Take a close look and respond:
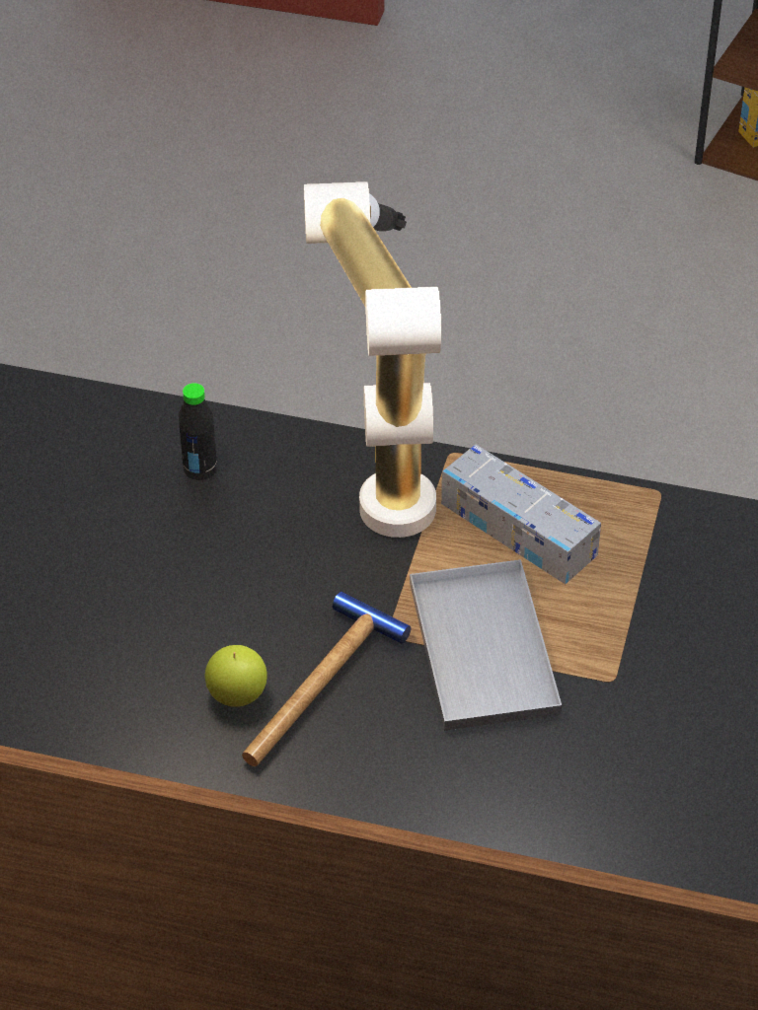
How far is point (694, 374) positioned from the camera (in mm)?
4510

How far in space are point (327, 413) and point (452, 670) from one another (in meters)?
1.42

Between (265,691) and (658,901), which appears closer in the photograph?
(658,901)

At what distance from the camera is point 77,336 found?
180.66 inches

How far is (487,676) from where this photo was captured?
10.106 feet

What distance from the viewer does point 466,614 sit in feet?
10.34

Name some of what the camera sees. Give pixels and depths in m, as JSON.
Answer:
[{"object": "box", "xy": [520, 513], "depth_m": 3.191}, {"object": "hammer", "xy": [327, 670], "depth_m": 3.061}]

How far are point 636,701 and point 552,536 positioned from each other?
262 mm

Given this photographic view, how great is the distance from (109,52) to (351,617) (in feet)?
8.06

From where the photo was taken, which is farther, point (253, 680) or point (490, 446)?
point (490, 446)

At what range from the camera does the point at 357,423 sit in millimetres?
4422

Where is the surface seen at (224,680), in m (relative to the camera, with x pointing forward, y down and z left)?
(3.002, 0.226, 0.200)

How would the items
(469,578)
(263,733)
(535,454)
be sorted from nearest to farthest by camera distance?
(263,733) → (469,578) → (535,454)

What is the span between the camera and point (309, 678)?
10.016 feet

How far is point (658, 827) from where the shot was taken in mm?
2920

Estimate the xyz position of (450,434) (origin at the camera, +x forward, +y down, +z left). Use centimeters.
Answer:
(440.1, -13.4, -13.6)

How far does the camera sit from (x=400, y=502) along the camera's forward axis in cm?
322.9

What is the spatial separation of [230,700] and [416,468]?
43.0cm
